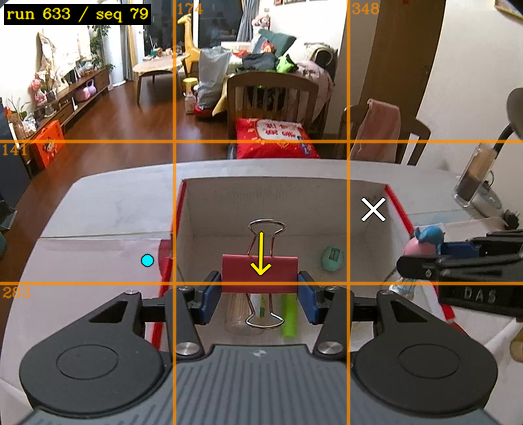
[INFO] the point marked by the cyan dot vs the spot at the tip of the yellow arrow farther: the point marked by the cyan dot
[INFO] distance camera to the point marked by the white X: 13.4 inches
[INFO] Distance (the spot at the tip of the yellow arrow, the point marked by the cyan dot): 9.6 inches
